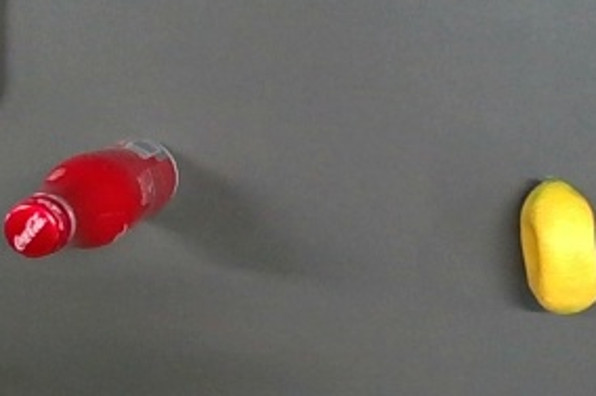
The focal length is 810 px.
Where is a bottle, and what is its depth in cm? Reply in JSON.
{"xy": [97, 195], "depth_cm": 41.2}
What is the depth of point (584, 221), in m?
0.484
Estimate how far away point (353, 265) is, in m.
0.543
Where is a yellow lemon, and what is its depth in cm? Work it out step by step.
Location: (559, 229)
Endpoints: (552, 179), (567, 312)
Size in pixels = √((567 - 552)² + (312 - 179)²) = 134 px
True size ≈ 8.3 cm
Distance = focal length · true size / size in pixels = 810 · 8.3 / 134 = 50.2 cm
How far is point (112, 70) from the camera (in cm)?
52.7
